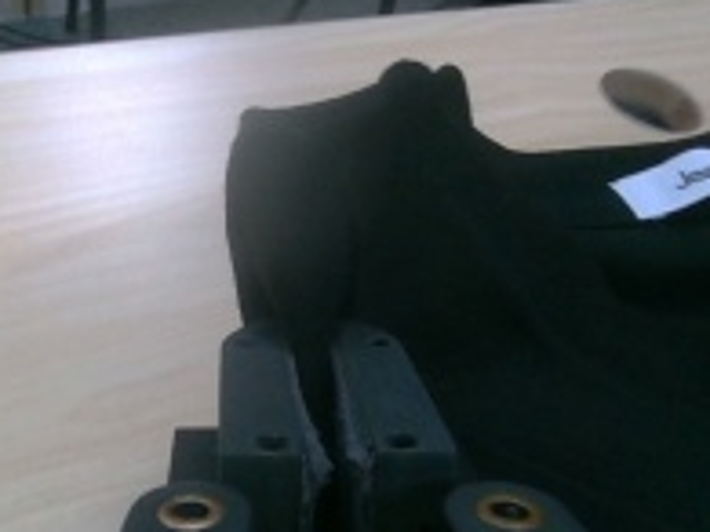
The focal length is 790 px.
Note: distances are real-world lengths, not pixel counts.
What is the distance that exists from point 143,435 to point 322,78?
0.196 m

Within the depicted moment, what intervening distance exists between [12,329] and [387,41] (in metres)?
0.235

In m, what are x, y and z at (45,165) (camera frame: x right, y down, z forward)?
(-0.112, -0.037, 0.277)

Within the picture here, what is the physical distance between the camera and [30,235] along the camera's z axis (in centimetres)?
25.3

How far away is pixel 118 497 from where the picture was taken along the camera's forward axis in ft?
0.655

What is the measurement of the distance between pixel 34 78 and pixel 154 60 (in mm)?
52

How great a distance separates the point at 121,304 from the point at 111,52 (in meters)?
0.139

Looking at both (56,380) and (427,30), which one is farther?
(427,30)

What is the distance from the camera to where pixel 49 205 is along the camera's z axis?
26.3cm

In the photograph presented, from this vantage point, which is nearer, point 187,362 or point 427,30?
point 187,362

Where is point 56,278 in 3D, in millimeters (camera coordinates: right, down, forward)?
(-96, 4, 243)

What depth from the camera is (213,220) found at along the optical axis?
0.279 m

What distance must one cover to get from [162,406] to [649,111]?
0.929ft

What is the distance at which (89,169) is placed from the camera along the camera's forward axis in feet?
0.923

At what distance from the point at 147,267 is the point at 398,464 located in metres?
0.195

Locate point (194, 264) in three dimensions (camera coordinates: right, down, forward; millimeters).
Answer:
(-54, -1, 263)

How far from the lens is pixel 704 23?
1.565ft

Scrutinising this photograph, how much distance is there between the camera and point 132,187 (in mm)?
280

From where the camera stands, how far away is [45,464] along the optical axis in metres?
0.200

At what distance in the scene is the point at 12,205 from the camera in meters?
0.260
